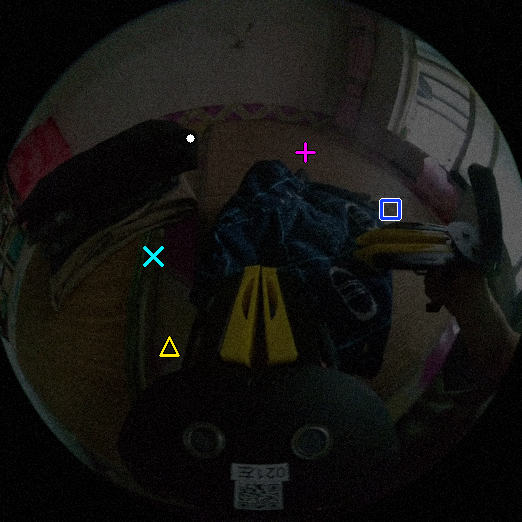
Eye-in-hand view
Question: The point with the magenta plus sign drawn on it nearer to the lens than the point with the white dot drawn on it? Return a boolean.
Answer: False

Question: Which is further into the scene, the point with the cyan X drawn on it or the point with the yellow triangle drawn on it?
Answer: The point with the cyan X drawn on it

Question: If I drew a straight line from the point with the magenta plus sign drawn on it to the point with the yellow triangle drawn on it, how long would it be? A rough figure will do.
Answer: 38in

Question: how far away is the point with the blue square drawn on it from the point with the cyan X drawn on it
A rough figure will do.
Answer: 32in

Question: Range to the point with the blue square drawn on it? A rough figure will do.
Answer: 19in

